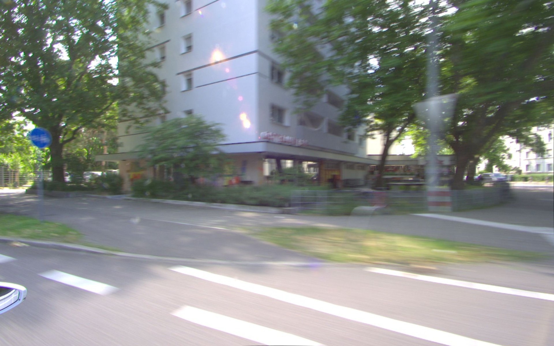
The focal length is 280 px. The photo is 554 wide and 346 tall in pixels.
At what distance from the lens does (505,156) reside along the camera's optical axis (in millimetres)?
66611

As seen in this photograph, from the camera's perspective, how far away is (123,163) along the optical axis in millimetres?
26766

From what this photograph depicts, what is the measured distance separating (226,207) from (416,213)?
294 inches

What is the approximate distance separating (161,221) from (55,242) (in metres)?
3.08

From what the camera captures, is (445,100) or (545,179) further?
(545,179)

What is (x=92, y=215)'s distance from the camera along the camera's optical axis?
34.1 feet

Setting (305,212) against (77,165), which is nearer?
(305,212)

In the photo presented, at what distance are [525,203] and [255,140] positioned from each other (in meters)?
15.9

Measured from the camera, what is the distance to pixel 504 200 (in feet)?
50.8

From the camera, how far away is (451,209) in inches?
454

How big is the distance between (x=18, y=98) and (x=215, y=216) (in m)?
11.7

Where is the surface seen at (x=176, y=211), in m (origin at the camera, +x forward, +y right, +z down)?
(10.92, -3.91, 1.24)

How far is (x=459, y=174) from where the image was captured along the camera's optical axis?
53.7 feet

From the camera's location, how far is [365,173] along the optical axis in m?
39.5

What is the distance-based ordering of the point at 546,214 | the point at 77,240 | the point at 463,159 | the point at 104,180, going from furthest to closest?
1. the point at 104,180
2. the point at 463,159
3. the point at 546,214
4. the point at 77,240

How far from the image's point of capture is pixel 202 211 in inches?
434

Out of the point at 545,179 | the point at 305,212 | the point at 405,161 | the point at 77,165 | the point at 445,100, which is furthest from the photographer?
the point at 545,179

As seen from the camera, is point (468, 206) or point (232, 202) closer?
point (232, 202)

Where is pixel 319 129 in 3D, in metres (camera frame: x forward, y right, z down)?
(26.83, 4.00, -4.46)

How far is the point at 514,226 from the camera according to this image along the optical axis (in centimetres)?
855

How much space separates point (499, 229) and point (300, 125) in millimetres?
19520

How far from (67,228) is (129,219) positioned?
1.89 meters

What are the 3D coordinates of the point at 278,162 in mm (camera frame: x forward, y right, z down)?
(23398, 122, -1235)
